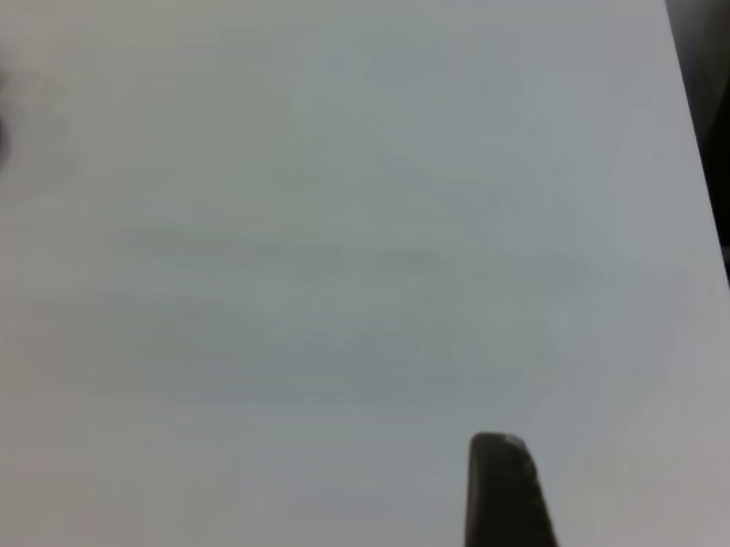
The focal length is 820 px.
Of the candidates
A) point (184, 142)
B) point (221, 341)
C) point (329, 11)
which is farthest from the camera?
point (329, 11)

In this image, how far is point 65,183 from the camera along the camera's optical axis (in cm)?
53.5

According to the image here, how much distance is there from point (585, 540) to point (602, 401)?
8.0 centimetres

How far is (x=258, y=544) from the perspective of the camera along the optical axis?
0.436 metres

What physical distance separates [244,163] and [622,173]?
252 mm

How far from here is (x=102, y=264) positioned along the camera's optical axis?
1.669ft

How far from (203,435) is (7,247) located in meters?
0.178

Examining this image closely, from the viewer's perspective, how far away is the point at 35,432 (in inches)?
18.02

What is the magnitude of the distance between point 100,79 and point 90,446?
0.264 metres

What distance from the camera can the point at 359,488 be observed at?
45.2cm

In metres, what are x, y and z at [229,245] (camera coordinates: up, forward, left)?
(0.018, 0.519, 0.086)

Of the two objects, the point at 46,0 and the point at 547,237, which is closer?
the point at 547,237

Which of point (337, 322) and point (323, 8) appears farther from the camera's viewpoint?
point (323, 8)

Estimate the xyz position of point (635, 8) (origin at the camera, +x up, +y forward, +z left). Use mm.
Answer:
(200, 631, -204)

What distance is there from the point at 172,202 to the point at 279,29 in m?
0.165

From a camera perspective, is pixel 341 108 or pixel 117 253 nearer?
pixel 117 253

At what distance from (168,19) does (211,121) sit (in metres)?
0.101

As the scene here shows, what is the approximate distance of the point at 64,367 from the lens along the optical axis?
18.75 inches

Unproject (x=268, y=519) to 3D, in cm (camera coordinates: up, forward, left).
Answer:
(-13.1, 44.2, 5.1)

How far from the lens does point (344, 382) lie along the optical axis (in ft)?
1.575

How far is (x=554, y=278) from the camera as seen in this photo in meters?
0.518

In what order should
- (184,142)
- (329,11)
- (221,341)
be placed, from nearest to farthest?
(221,341) < (184,142) < (329,11)

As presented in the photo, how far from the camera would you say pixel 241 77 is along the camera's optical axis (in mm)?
582
